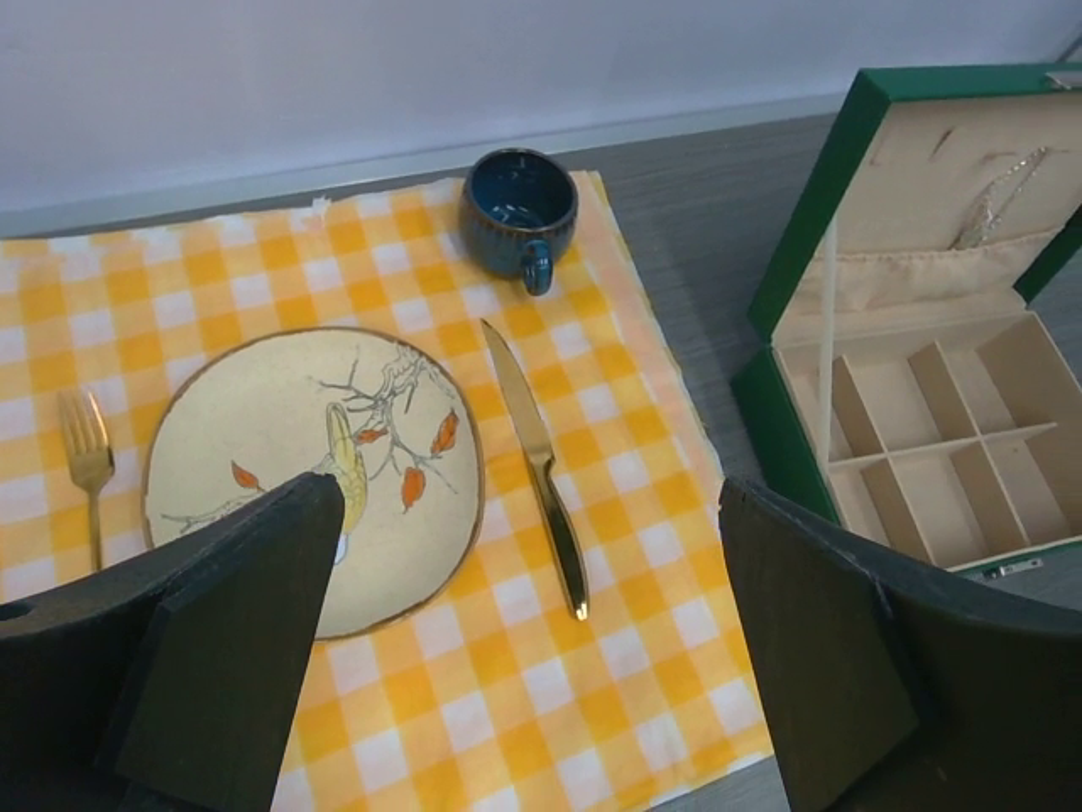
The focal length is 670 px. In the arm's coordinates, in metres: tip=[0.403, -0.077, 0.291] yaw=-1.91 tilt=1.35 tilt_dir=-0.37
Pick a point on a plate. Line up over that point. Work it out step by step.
Plate: pixel (254, 440)
Where the gripper would land: (469, 646)
Offset right in the image ≈ -0.137 m
Offset up in the image ≈ 0.116 m
Image right, in the arm's axes = (cos(yaw), sin(yaw)) = (cos(-1.91), sin(-1.91)) = (-0.333, -0.943)
Image up, in the arm's axes = (-sin(yaw), cos(yaw)) = (0.943, -0.333)
Move = offset right × image right + offset up × image up = -0.137 × (-0.333, -0.943) + 0.116 × (0.943, -0.333) = (0.155, 0.091) m
Target = tip + move = (0.403, -0.077) + (0.155, 0.091) = (0.558, 0.014) m
Distance to move = √(0.155² + 0.091²) = 0.180 m
Lined up to begin with (within 0.02 m)? 0.180 ≥ 0.02, so no
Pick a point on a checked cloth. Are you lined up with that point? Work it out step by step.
Checked cloth: pixel (643, 559)
Where the gripper would land: (469, 646)
Offset right in the image ≈ 0.108 m
Offset up in the image ≈ 0.054 m
Image right, in the arm's axes = (cos(yaw), sin(yaw)) = (cos(-1.91), sin(-1.91)) = (-0.333, -0.943)
Image up, in the arm's axes = (-sin(yaw), cos(yaw)) = (0.943, -0.333)
Move = offset right × image right + offset up × image up = 0.108 × (-0.333, -0.943) + 0.054 × (0.943, -0.333) = (0.015, -0.120) m
Target = tip + move = (0.403, -0.077) + (0.015, -0.120) = (0.418, -0.197) m
Distance to move = √(0.015² + (-0.120)²) = 0.121 m
Lined up (within 0.02 m)? 0.121 ≥ 0.02, so no
